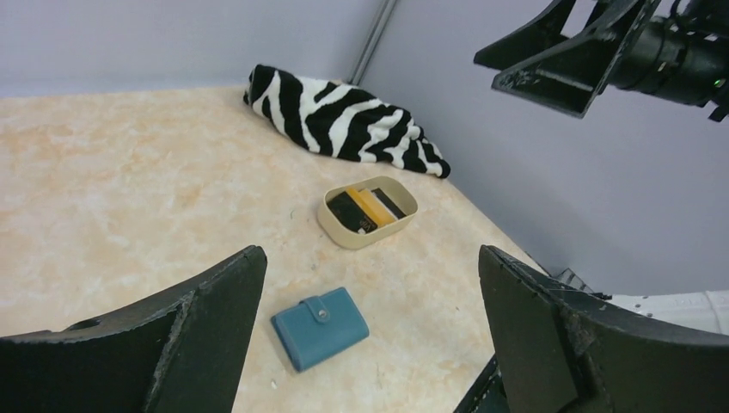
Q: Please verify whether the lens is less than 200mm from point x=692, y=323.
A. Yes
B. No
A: B.
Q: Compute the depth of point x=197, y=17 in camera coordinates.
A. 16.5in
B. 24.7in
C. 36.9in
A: B.
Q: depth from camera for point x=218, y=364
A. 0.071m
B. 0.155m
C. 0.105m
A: C.
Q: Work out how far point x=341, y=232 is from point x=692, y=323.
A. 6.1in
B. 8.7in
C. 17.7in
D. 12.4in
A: C.
